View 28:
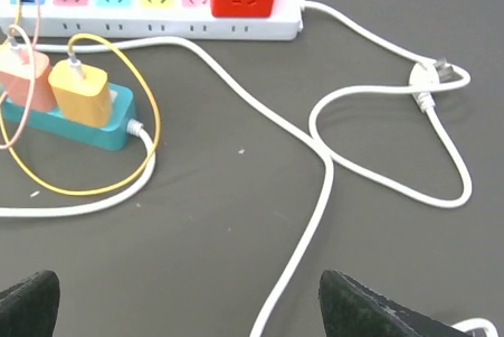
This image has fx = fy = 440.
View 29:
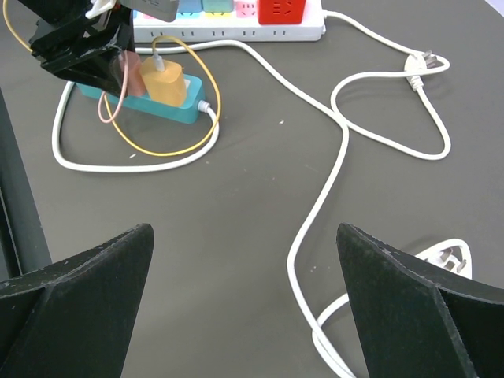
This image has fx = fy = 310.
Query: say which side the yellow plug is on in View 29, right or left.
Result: left
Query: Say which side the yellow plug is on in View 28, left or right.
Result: left
